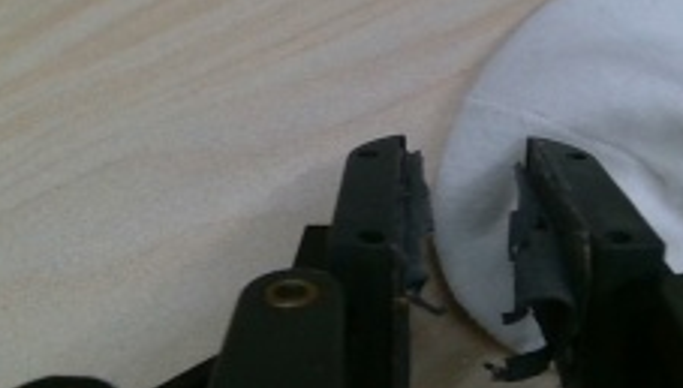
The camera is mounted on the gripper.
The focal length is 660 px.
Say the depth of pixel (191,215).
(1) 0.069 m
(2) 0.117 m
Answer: 2
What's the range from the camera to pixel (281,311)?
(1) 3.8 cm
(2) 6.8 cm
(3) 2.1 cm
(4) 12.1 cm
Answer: 2
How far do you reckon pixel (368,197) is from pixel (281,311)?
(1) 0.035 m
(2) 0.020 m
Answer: 2
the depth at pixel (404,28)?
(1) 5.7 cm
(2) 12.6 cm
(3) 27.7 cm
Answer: 2
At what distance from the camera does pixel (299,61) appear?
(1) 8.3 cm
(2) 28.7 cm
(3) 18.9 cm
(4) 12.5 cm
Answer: 4
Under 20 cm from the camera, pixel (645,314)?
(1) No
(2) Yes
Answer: 2
